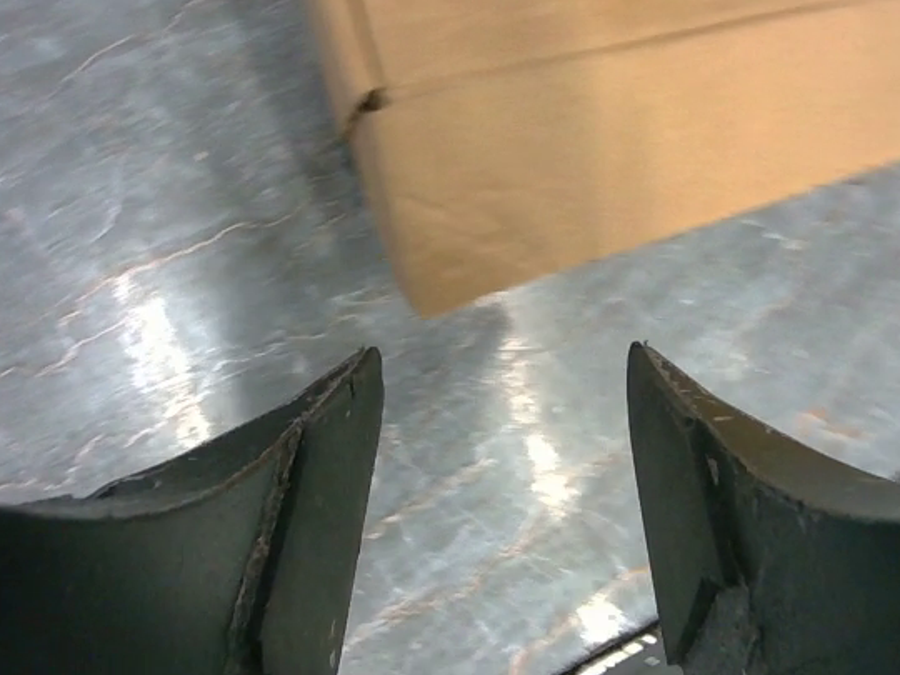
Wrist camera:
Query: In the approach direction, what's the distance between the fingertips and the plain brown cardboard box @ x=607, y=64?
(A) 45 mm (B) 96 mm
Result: (A)
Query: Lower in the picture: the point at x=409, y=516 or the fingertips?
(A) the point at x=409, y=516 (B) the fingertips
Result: (A)
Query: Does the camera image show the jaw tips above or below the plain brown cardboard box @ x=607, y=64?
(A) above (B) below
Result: (B)
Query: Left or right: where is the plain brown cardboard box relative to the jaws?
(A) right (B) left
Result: (A)
